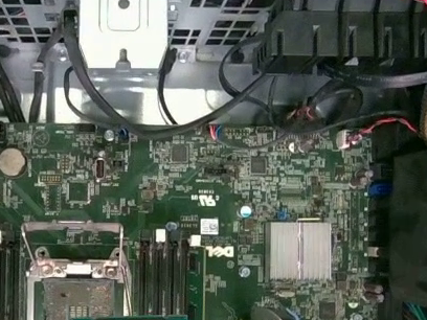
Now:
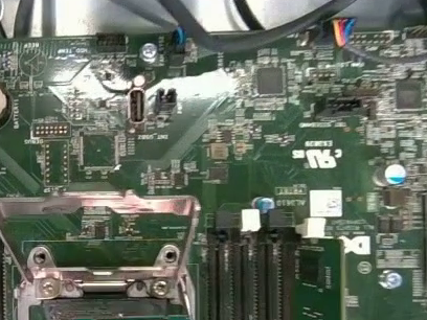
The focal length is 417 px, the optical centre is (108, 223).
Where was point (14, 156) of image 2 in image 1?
[28, 193]
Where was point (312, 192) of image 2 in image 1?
[201, 220]
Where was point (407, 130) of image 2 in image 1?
[257, 185]
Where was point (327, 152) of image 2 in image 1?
[210, 196]
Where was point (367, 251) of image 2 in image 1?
[232, 255]
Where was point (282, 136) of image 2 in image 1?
[185, 186]
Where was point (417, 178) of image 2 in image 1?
[261, 213]
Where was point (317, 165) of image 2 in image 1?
[205, 204]
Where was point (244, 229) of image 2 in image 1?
[157, 240]
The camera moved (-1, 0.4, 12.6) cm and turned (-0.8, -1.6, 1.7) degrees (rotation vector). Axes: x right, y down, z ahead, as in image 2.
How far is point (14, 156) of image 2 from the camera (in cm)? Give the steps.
Match in image 1: (28, 193)
Lens distortion: small
Corrected for the turn = (28, 193) rotated by (0.8, 1.6, -1.7) degrees = (39, 190)
Shift in y = 190 - 156 = 34 px
Pixels from centre = 190 - 223 = -33 px
Depth = (focal length * move down - pixels from centre * move ahead) / shift = (417 * 0.4 - (-33) * 12.6) / 34 = (166.8 - (-415.8)) / 34 = 582.6 / 34 = 17.1 cm
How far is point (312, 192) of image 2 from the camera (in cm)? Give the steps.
Match in image 1: (201, 220)
Lens distortion: small
Corrected for the turn = (201, 220) rotated by (0.8, 1.6, -1.7) degrees = (213, 211)
Shift in x = 213 - 312 = -99 px
Pixels from centre = 213 - 108 = 105 px
Depth = (focal length * move right - pixels from centre * move ahead) / shift = (417 * (-1) - 105 * 12.6) / (-99) = (-417 - 1323) / (-99) = -1740 / (-99) = 17.6 cm
